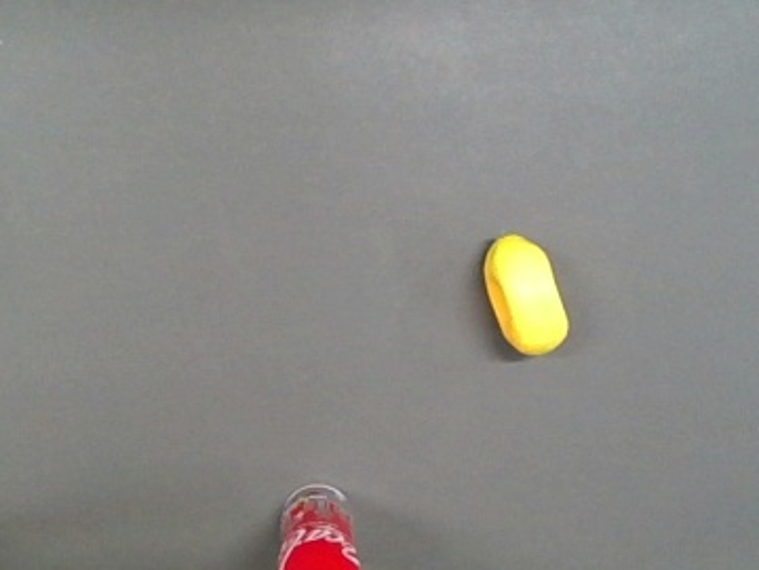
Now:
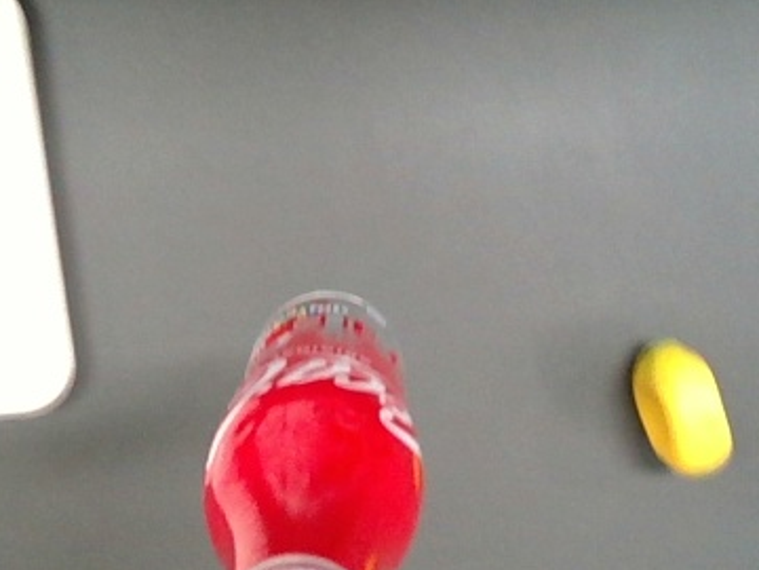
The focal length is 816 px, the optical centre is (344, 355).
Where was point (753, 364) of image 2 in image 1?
[597, 259]
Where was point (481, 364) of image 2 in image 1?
[346, 256]
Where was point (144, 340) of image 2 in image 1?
[35, 232]
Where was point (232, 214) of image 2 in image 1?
[114, 116]
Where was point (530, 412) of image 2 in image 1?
[392, 302]
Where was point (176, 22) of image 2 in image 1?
out of view
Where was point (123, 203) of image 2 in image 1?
[14, 105]
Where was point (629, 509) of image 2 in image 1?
[487, 395]
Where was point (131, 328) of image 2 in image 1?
[23, 220]
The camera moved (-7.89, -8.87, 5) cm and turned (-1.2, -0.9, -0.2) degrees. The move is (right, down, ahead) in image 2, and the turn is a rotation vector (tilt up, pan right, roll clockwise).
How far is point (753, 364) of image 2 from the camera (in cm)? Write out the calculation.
Match in image 1: (597, 259)
Lens distortion: small
With the camera's turn undone = (597, 259) rotated by (1.2, 0.9, 0.2) degrees = (612, 242)
Parallax in x = 612 − 753 = -141 px
Pixels from centre = 612 − 344 = 268 px
Depth = (focal length × move right − pixels from centre × move ahead) / parallax = (816 × (-7.89) − 268 × 5) / (-141) = (-6438.24 − 1340) / (-141) = -7778.24 / (-141) = 55.2 cm
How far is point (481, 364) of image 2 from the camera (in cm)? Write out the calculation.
Match in image 1: (346, 256)
Lens distortion: small
With the camera's turn undone = (346, 256) rotated by (1.2, 0.9, 0.2) degrees = (359, 239)
Parallax in y = 239 − 364 = -125 px
Pixels from centre = 239 − 355 = -116 px
Depth = (focal length × move down − pixels from centre × move ahead) / parallax = (816 × (-8.87) − (-116) × 5) / (-125) = (-7237.92 − (-580)) / (-125) = -6657.92 / (-125) = 53.3 cm
